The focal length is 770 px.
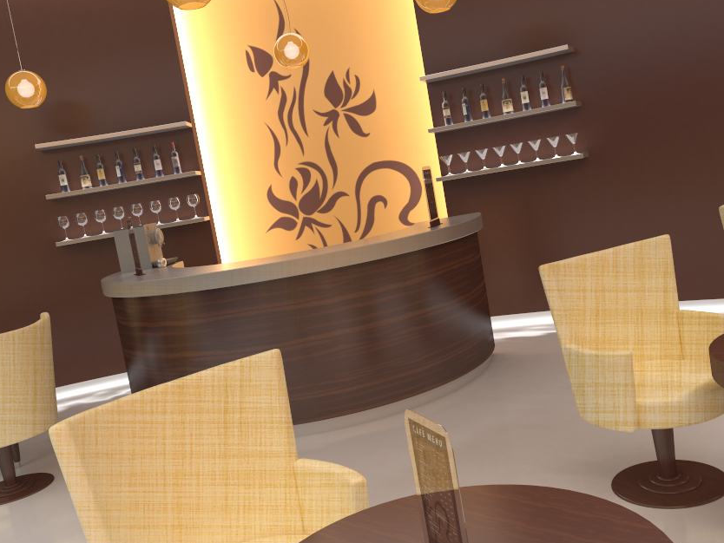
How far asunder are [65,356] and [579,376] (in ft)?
17.8

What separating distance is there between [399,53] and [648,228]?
2.93 m

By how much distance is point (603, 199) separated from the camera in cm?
635

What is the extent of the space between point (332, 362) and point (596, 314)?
1790 millimetres

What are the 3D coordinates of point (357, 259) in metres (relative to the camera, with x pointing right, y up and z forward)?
(-0.03, 0.07, 4.66)

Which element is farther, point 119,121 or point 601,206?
point 119,121

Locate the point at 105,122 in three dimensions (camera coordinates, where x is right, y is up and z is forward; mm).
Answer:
(-2343, 1361, 7057)

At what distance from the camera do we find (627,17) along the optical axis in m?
6.00

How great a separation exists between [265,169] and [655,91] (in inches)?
150

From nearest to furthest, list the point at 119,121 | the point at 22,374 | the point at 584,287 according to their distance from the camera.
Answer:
1. the point at 584,287
2. the point at 22,374
3. the point at 119,121

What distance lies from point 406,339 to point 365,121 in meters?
3.37

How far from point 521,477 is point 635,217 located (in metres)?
3.36

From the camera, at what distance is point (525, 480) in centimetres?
355

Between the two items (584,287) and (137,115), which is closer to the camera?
(584,287)

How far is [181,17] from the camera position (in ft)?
25.5

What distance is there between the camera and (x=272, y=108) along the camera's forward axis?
25.5 feet

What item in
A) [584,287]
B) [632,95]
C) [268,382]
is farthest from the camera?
[632,95]

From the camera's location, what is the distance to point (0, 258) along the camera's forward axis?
22.7 feet

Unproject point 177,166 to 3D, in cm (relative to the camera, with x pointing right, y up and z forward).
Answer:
(-167, 95, 700)

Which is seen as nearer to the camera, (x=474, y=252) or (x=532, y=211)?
(x=474, y=252)

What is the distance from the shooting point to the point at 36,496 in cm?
454

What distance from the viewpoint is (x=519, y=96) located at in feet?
21.3

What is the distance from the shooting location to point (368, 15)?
748cm
